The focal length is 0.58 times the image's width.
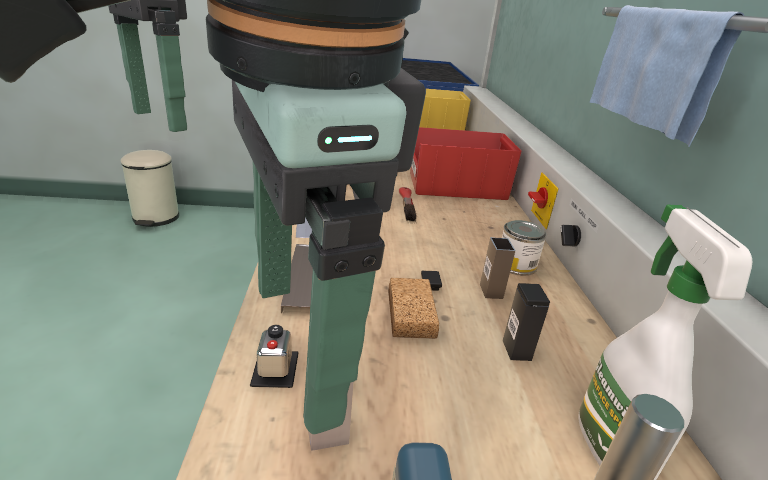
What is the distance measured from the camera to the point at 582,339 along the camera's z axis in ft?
2.170

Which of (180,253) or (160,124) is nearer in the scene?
(180,253)

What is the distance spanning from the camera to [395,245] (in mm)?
861

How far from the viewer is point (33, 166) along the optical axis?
269.2 cm

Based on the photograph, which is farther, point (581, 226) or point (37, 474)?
point (37, 474)

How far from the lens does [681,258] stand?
23.88 inches

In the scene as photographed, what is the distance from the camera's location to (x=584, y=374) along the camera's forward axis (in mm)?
598

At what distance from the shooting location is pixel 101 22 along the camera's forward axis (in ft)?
7.703

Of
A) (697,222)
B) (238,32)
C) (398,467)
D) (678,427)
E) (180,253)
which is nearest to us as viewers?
(238,32)

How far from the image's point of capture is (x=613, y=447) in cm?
22.3

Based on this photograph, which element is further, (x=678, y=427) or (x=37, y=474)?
(x=37, y=474)

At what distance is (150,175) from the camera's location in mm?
2437

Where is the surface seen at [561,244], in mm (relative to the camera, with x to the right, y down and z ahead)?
(333, 8, 856)

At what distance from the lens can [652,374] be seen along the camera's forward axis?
16.31 inches

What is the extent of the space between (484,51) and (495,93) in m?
1.104

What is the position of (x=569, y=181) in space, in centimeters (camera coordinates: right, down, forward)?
(34.2, -10.8, 84.2)

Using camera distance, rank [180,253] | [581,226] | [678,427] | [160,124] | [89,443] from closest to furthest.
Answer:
[678,427]
[581,226]
[89,443]
[180,253]
[160,124]

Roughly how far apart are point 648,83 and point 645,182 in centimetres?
19.1

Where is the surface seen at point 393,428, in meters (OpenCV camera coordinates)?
(0.010, 0.206, 0.499)

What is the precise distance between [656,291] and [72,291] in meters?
2.234

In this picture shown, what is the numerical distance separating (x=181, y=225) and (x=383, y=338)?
90.84 inches

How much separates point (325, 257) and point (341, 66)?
0.055 m

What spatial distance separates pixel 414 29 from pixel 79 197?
2.235 metres
